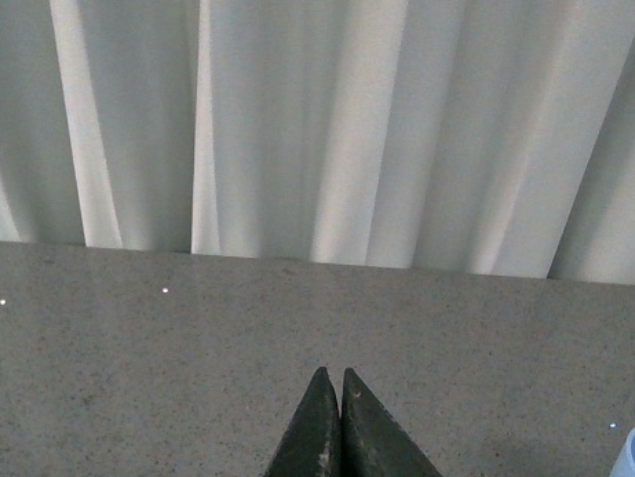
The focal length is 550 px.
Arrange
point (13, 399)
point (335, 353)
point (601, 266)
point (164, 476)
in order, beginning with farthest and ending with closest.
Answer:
point (601, 266)
point (335, 353)
point (13, 399)
point (164, 476)

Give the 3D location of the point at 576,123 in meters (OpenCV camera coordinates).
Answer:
(0.255, -0.113, 0.568)

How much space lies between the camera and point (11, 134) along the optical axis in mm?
602

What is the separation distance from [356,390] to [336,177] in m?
0.526

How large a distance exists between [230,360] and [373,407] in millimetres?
434

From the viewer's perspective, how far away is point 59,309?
548 mm

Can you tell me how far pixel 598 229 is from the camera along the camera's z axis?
65.2 cm

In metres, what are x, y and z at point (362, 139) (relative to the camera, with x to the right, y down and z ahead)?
(0.046, -0.100, 0.577)

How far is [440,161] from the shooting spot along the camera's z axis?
61.2 cm

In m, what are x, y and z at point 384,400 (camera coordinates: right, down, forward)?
(0.058, 0.140, 0.473)

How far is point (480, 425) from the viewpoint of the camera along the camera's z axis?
45.6cm

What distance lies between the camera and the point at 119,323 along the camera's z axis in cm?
53.8

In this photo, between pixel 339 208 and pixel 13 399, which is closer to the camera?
pixel 13 399

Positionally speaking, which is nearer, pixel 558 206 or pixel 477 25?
pixel 477 25

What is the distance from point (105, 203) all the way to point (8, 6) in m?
0.219

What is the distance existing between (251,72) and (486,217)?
310mm

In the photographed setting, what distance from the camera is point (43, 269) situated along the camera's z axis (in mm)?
615

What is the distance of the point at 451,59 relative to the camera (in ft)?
1.791

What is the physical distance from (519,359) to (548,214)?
178 millimetres

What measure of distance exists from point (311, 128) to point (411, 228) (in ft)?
0.525

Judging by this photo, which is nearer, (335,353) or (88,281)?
(335,353)

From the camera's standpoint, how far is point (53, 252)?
648mm

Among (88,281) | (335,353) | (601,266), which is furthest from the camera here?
(601,266)
